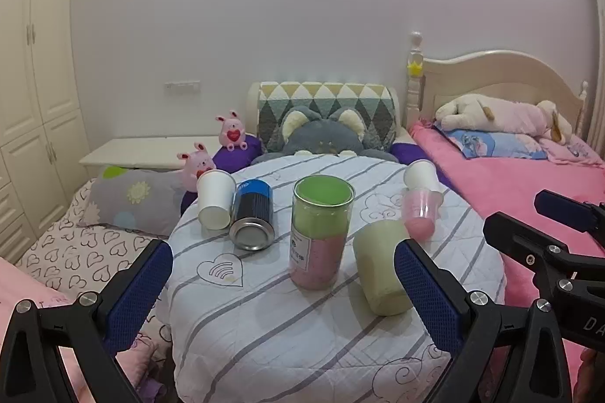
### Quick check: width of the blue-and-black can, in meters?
~0.058 m

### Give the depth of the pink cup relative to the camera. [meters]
~0.371 m

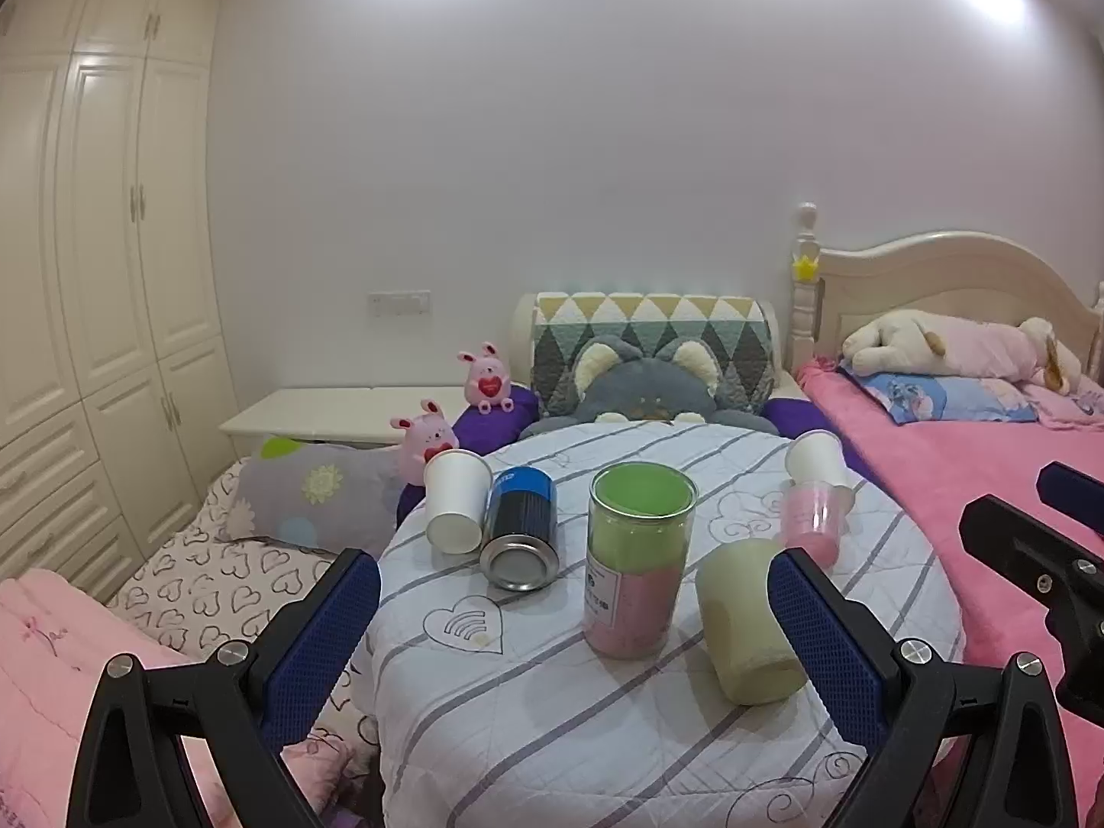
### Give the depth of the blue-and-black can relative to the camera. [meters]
~0.362 m

